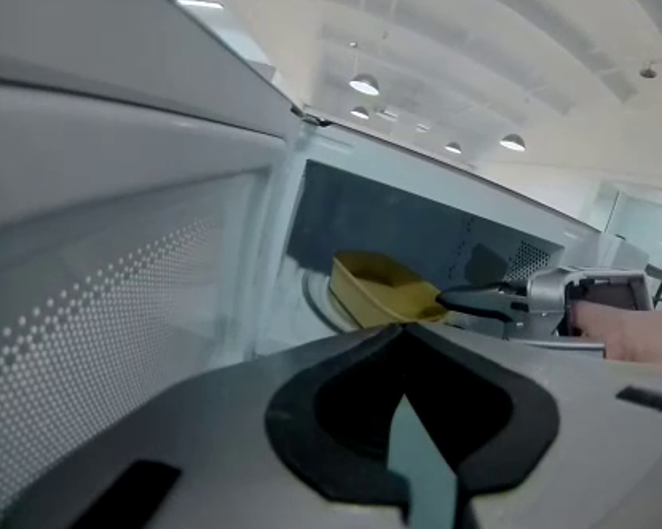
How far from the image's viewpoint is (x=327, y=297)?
13.56 inches

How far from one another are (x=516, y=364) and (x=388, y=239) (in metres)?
0.421

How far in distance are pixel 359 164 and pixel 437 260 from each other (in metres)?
0.372

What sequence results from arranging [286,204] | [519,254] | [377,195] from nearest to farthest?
[286,204], [519,254], [377,195]

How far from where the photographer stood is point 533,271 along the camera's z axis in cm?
23.0

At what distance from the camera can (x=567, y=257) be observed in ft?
0.617

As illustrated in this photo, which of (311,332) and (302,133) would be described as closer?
(302,133)

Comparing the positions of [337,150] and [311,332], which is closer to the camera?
[337,150]

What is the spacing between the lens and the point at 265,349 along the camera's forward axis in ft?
0.853

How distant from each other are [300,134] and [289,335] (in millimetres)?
196

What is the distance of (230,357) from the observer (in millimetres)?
201

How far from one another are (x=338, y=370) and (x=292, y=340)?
7.65 inches

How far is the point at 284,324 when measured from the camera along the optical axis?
0.275 meters

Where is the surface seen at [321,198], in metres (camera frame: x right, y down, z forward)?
(-0.020, -0.119, 0.436)

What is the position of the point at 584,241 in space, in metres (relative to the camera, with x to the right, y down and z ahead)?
(0.276, -0.009, 0.177)

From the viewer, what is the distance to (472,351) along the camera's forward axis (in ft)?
0.248

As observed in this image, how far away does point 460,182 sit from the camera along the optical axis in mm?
171
